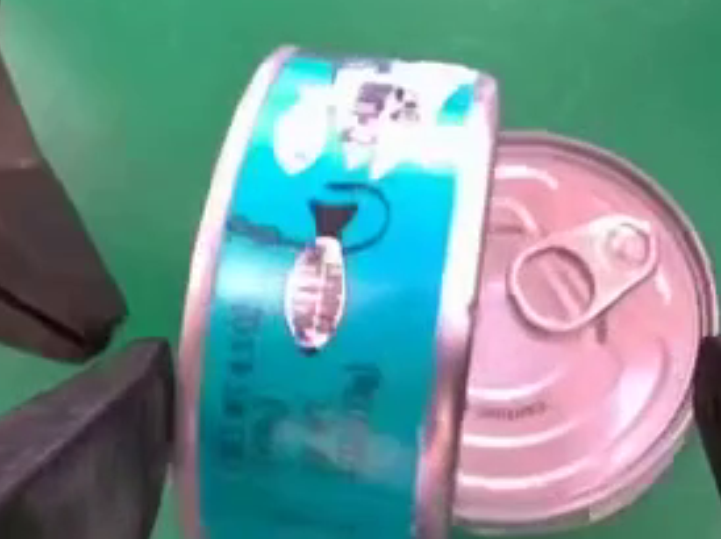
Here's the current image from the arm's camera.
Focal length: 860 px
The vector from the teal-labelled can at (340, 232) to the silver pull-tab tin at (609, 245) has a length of 9.6 centimeters.
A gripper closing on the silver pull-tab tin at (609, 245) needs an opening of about 1.9 centimeters.
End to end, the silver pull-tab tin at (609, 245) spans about 3.3 centimeters.
